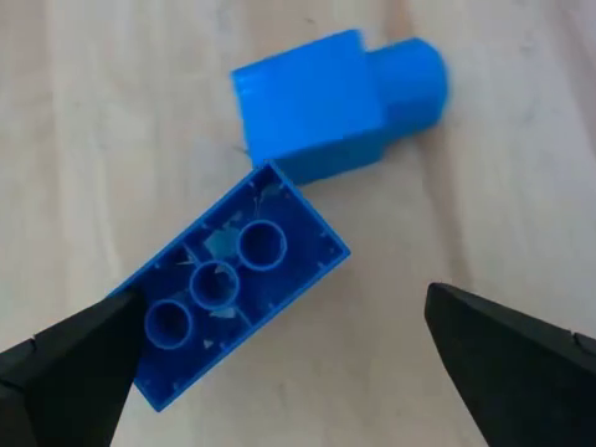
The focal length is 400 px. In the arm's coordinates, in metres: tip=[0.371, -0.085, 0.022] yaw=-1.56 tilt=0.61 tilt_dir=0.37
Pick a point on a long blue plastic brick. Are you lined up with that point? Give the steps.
Long blue plastic brick: pixel (232, 288)
Where the gripper would land, going straight down: (283, 297)
Error right in the image ≈ -0.012 m
Error up in the image ≈ 0.002 m
Image right, in the arm's axes = (cos(yaw), sin(yaw)) = (cos(-1.56), sin(-1.56)) = (0.011, -1.000)
Image up, in the arm's axes = (-sin(yaw), cos(yaw)) = (1.000, 0.011)
Move = error right × image right + error up × image up = -0.012 × (0.011, -1.000) + 0.002 × (1.000, 0.011) = (0.002, 0.012) m
Goal = tip + move = (0.371, -0.085) + (0.002, 0.012) = (0.373, -0.073) m
Length of the move = √(0.002² + 0.012²) = 0.012 m
Lined up (within 0.02 m)? 0.012 < 0.02, so yes
